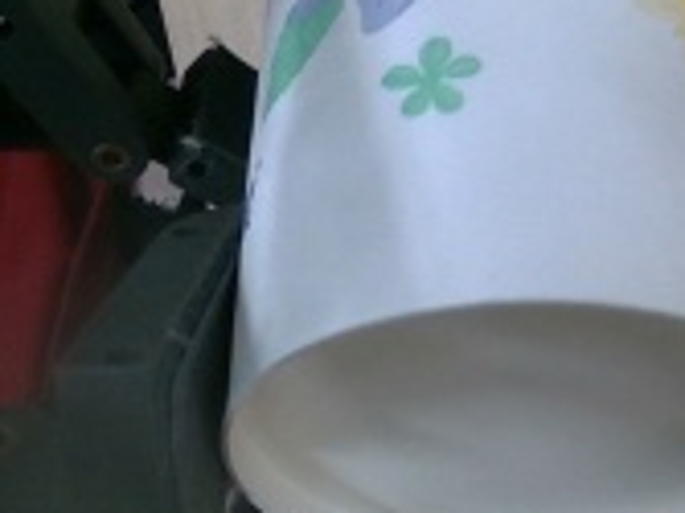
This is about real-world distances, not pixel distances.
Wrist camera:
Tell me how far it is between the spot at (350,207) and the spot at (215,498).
1 inch
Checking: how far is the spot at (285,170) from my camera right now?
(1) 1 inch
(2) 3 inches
2
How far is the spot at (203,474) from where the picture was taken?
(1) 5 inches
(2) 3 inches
2
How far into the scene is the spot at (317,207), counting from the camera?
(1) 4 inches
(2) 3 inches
2
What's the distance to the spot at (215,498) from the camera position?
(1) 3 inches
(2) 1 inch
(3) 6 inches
1
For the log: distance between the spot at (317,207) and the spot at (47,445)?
1 inch
